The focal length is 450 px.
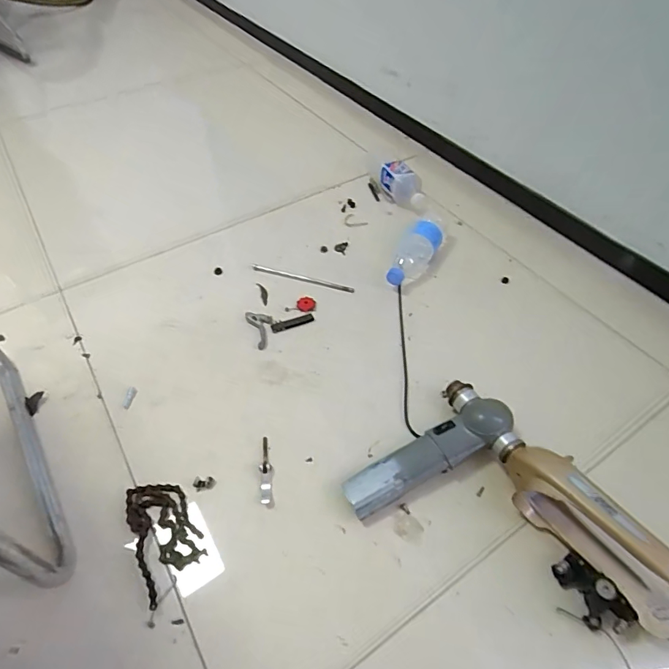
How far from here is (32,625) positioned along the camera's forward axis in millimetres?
524

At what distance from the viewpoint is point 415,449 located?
2.051 ft

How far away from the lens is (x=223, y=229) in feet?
3.306

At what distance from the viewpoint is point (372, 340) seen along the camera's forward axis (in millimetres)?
803

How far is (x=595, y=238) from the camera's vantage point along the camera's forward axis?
88.2 cm

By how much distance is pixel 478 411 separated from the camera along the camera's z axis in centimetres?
65.0

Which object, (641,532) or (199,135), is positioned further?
(199,135)

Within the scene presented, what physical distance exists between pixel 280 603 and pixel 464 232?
0.776m

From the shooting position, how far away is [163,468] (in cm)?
63.7

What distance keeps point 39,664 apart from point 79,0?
8.308 ft

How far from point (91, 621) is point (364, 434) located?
15.99 inches

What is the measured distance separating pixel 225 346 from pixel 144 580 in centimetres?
36.9

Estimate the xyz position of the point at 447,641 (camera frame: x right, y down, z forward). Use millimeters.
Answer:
(128, 348, 513)

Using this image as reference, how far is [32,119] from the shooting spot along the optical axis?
74.30 inches

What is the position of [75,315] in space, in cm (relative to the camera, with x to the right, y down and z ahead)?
(-48.0, -3.6, 83.8)

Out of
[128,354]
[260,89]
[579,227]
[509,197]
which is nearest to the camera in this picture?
[128,354]

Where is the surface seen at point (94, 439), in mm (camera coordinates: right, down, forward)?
(-357, 156, 673)

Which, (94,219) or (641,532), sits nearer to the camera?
(641,532)

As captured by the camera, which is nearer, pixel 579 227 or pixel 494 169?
pixel 579 227

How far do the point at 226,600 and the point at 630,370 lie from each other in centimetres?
70.9

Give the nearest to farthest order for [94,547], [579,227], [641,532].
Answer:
1. [641,532]
2. [94,547]
3. [579,227]

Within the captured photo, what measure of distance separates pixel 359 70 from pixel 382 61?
0.105 metres

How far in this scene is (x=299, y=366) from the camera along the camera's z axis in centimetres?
75.8
